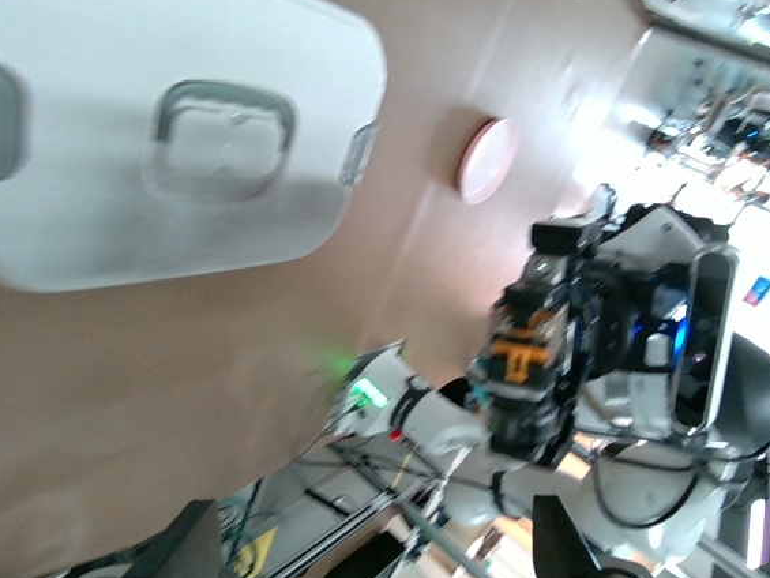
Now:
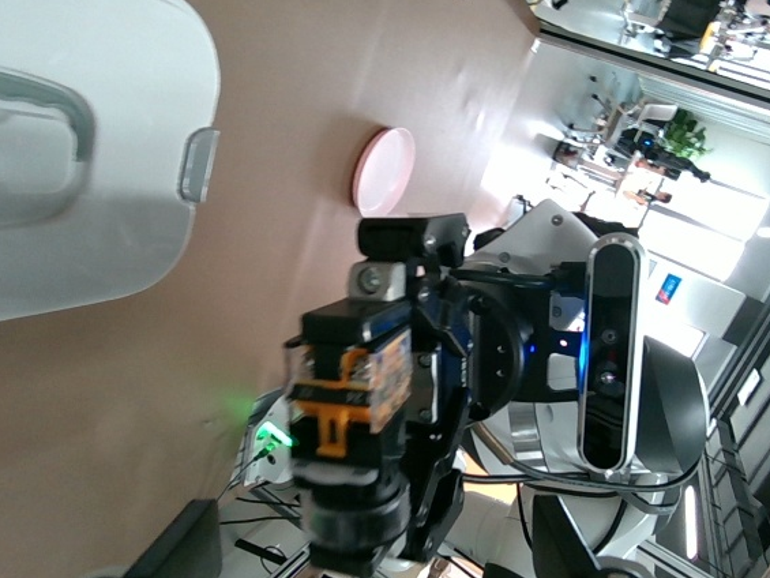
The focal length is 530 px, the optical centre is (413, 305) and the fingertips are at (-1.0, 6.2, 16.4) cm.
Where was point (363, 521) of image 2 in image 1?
[524, 427]
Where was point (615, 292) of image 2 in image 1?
[712, 292]
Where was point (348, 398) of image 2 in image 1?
[531, 344]
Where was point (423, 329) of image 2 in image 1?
[572, 304]
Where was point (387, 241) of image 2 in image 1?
[553, 241]
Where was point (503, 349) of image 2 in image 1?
[615, 327]
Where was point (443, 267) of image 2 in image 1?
[581, 261]
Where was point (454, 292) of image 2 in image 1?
[586, 279]
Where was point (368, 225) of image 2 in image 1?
[539, 228]
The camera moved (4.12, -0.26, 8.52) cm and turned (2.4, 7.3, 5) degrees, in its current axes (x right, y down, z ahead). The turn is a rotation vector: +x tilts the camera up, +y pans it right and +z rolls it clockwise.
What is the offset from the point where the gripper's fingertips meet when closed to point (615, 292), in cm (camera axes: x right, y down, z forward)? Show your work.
Same point in image 1: (712, 292)
Lens distortion: small, but there's too little parallax to triangulate reliably
Depth ≈ 24.4 cm
Right of the camera = (x - centre x) * depth / focal length = (615 - 413) * 24.4 / 530 = 9.3 cm
Down from the camera = (y - centre y) * depth / focal length = (292 - 305) * 24.4 / 530 = -0.6 cm
From the fingertips = (right, down, depth) - fingertips = (9.3, -0.6, 24.4) - (-1.0, 6.2, 16.4) = (10.3, -6.8, 8.0) cm
Between the fingers? no
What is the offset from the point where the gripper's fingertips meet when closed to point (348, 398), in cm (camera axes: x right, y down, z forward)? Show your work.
Same point in image 1: (531, 344)
Lens distortion: small
Without the rotation = (531, 344) rotated by (-2.4, -7.3, -5) degrees = (466, 358)
Disparity in x = 466 - 348 = 118 px
Pixels from centre = 466 - 413 = 53 px
Depth = (focal length * move right - pixels from centre * move ahead) / disparity = (530 * 4.12 - 53 * 8.52) / 118 = (2183.6 - 451.56) / 118 = 1732.04 / 118 = 14.7 cm
Right of the camera = (x - centre x) * depth / focal length = (348 - 413) * 14.7 / 530 = -1.8 cm
Down from the camera = (y - centre y) * depth / focal length = (398 - 305) * 14.7 / 530 = 2.6 cm
From the fingertips = (right, down, depth) - fingertips = (-1.8, 2.6, 14.7) - (-1.0, 6.2, 16.4) = (-0.8, -3.6, -1.7) cm
Between the fingers? no
